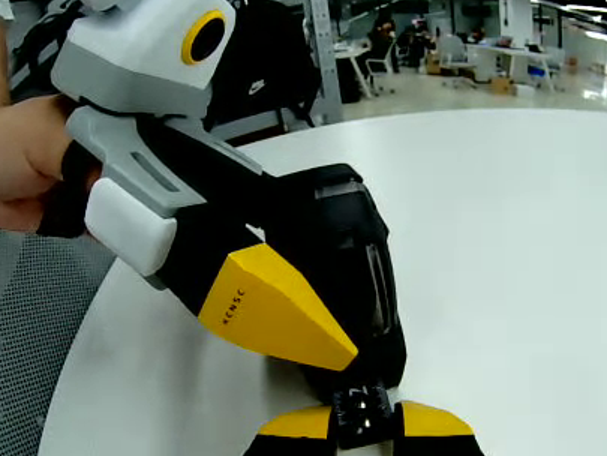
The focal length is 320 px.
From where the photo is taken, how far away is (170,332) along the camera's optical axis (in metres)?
0.206

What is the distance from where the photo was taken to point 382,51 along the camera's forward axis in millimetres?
4782

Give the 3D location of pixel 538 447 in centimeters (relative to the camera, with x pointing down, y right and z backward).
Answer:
(9.3, 9.3, -8.1)

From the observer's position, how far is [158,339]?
0.202m

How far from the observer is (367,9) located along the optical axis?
15.941 ft

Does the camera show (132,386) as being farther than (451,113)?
No

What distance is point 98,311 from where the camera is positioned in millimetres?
244

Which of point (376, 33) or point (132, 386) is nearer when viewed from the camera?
point (132, 386)

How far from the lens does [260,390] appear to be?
0.500 ft

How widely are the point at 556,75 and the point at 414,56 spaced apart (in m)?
2.527

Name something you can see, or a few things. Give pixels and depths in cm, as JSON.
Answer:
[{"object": "small end hook", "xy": [363, 413], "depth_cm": 10.9}]

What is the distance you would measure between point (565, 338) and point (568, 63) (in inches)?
245.97

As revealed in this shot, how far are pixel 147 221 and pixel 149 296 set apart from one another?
0.190 metres

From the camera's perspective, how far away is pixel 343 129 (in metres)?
0.510

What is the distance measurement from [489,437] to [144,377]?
0.199 meters

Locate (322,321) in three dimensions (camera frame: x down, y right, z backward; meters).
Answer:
(0.030, 0.006, -0.099)

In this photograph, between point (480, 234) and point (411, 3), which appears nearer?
point (480, 234)

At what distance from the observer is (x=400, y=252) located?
0.222 meters
